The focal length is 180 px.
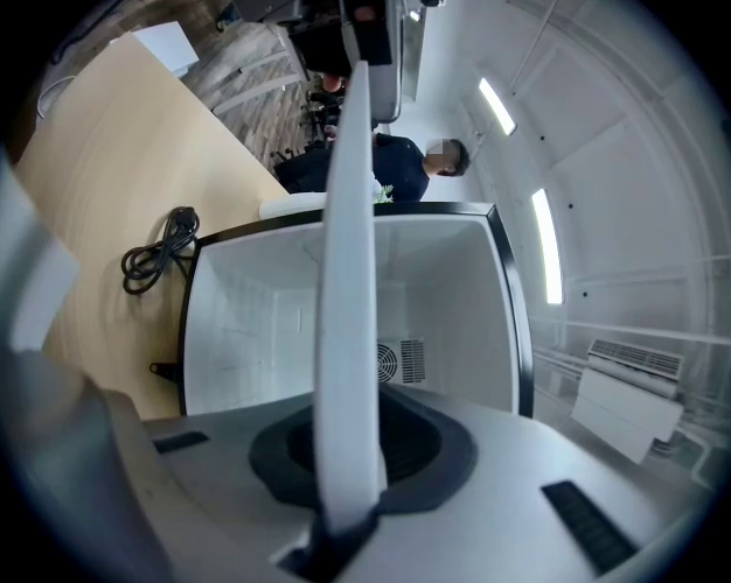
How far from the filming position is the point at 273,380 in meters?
0.36

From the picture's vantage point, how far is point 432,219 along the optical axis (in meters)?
0.19

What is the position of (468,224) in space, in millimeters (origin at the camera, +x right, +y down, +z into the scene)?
(126, -83, 190)

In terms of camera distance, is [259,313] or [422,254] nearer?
[422,254]

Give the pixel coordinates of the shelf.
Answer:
(345, 251)

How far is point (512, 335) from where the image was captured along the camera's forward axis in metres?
0.15

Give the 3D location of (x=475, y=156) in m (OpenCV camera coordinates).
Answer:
(2.103, -2.614, 2.575)

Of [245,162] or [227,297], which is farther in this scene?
[245,162]

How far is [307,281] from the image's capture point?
353mm

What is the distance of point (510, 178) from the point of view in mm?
2043

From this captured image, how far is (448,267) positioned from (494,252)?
102 mm

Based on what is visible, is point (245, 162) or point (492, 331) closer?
point (492, 331)

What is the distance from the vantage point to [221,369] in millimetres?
235

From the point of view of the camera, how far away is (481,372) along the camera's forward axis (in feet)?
0.61

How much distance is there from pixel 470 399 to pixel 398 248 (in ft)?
0.78

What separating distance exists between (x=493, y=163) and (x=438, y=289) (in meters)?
3.64

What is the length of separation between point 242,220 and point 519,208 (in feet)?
10.90

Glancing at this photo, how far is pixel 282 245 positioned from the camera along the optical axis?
226mm
